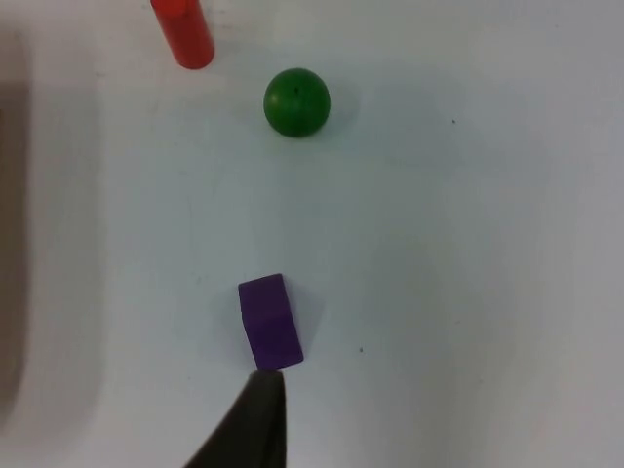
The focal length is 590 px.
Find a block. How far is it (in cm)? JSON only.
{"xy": [270, 323], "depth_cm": 34.4}
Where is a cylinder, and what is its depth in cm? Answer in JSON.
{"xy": [183, 33], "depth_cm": 38.7}
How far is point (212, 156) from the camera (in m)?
0.41
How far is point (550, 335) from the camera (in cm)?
36.9
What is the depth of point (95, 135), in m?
0.41
